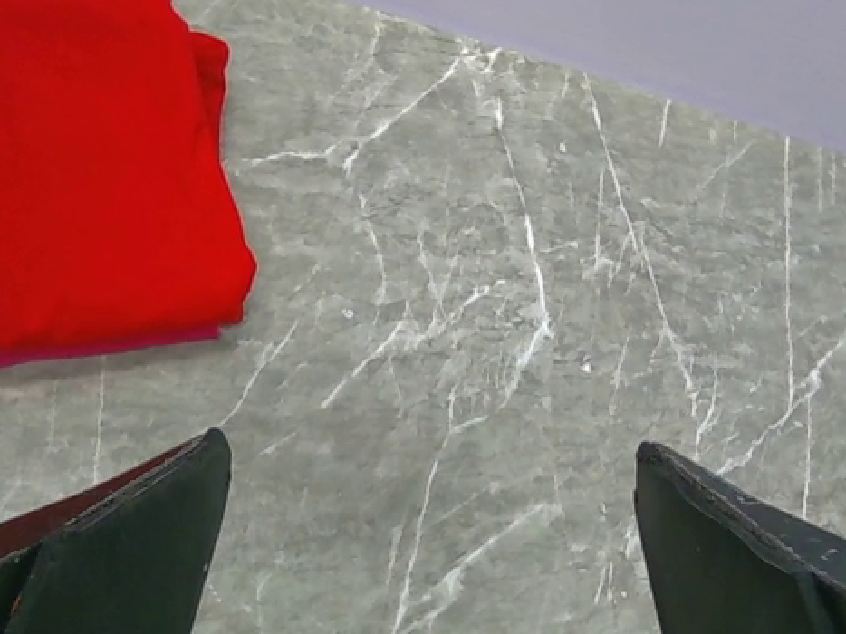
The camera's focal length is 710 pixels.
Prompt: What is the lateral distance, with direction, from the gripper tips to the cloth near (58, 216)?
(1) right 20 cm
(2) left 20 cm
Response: 2

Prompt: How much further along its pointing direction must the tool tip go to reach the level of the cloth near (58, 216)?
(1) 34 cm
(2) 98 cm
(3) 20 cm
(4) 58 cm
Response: 3

